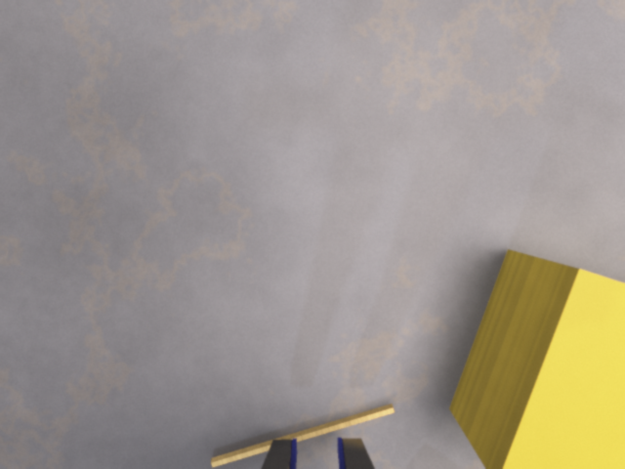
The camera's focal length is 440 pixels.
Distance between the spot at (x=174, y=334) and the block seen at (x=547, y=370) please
114 mm
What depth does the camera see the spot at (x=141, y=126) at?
145 mm
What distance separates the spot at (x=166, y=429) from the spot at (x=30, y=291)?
67 mm
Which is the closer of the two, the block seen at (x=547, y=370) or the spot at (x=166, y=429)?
The block seen at (x=547, y=370)
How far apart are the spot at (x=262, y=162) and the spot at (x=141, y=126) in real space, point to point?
42 mm
